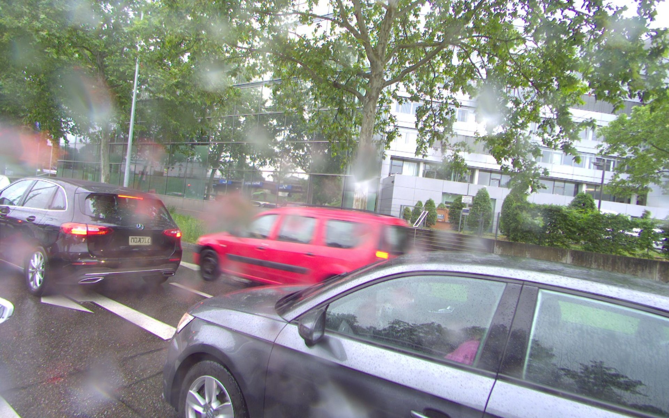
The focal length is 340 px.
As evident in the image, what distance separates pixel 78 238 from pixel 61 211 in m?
0.52

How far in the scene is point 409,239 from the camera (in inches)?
236

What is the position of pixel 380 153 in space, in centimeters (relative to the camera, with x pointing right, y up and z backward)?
(172, 241, -1324)

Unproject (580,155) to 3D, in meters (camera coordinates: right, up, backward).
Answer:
(5.98, 1.48, -8.40)

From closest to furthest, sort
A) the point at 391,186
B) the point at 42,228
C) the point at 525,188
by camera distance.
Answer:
the point at 42,228 < the point at 525,188 < the point at 391,186

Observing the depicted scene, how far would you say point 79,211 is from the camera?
443cm

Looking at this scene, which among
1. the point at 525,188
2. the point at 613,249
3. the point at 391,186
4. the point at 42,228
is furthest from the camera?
the point at 391,186

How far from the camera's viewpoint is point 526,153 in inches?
324

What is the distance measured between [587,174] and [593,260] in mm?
39320

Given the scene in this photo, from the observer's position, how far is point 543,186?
8856 millimetres

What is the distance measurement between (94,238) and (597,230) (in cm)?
1713

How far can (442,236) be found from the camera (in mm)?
18474

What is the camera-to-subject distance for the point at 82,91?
16.5 metres

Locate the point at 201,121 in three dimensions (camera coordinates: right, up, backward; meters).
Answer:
(-8.07, 5.64, -20.70)

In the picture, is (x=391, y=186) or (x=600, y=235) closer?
(x=600, y=235)

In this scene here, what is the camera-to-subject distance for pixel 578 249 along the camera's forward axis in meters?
14.8

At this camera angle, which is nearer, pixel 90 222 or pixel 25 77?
pixel 90 222

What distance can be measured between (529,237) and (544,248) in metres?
0.80

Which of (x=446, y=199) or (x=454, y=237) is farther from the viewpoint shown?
(x=446, y=199)

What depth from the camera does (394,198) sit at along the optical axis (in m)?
37.6

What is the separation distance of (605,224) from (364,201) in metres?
11.2

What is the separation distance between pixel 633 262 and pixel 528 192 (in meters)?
8.71

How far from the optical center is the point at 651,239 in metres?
13.6
